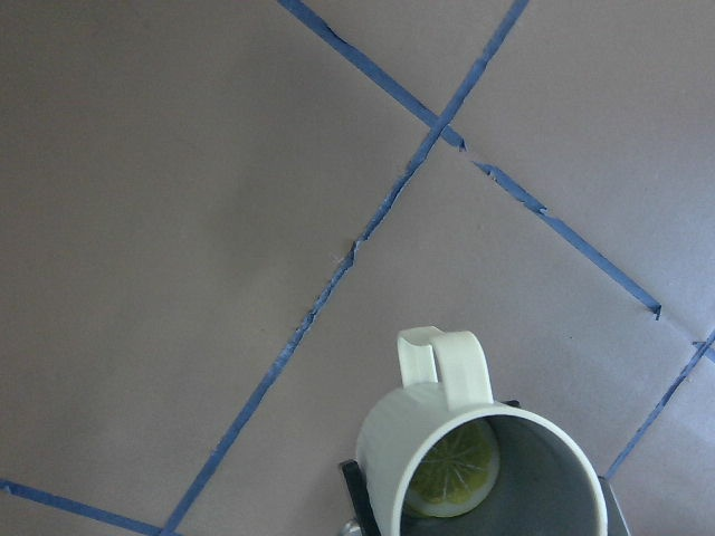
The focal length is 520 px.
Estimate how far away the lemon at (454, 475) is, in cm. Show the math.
True span ≈ 4.8 cm
Edge pixels: (416, 514), (494, 436)
Apparent span = √((494 − 416)² + (514 − 436)²) = 110 px
Depth = focal length × true span / apparent span = 520 × 4.8 / 110 = 22.7 cm
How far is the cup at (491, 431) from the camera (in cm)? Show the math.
True span ≈ 8.0 cm
Edge pixels: (360, 431), (563, 431)
Apparent span = 563 − 360 = 203 px
Depth = focal length × true span / apparent span = 520 × 8.0 / 203 = 20.5 cm
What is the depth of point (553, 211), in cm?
44.5
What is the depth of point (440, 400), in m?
0.194
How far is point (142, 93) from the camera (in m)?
0.331
